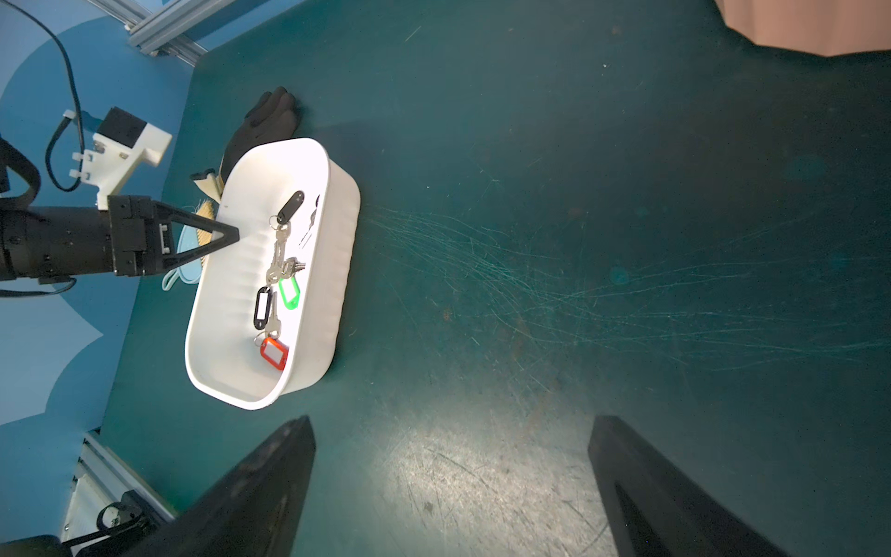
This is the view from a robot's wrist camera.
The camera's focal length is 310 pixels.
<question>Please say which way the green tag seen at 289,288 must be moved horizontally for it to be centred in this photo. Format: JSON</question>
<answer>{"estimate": "right"}</answer>
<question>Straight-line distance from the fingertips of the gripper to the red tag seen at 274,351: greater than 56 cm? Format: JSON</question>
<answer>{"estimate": false}</answer>
